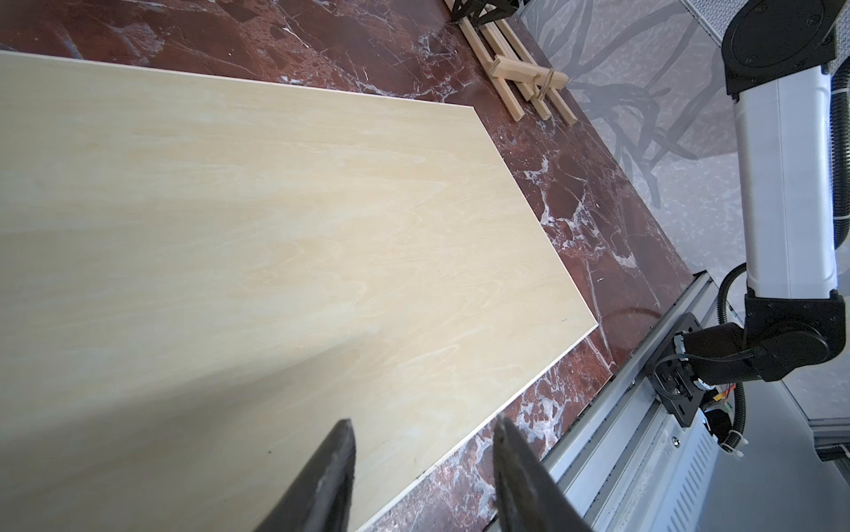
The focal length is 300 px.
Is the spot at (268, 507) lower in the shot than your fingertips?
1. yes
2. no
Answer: 1
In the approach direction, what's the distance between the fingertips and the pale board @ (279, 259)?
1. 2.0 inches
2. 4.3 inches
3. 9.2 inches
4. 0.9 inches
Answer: 2
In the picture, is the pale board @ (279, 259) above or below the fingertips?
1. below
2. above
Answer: 2
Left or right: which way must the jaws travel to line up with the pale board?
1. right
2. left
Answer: 2
